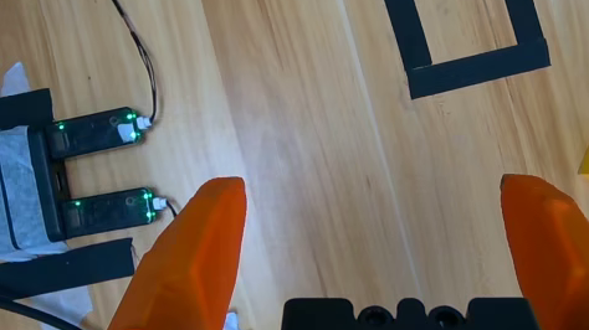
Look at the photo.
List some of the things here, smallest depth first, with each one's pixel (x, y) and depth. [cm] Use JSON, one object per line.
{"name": "black electronic device", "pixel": [107, 212], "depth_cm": 29.9}
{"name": "black electronic device", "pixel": [119, 127], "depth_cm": 30.3}

